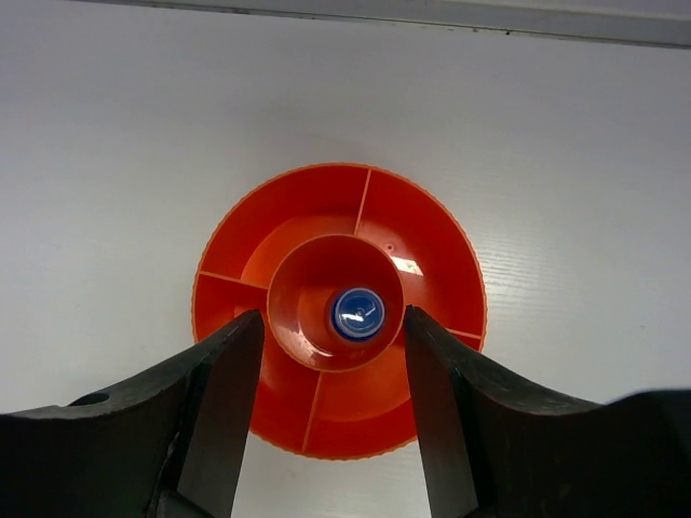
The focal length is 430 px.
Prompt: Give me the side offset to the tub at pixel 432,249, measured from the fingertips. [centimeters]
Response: right: 5.3cm

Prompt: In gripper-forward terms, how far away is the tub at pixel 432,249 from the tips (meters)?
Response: roughly 0.078m

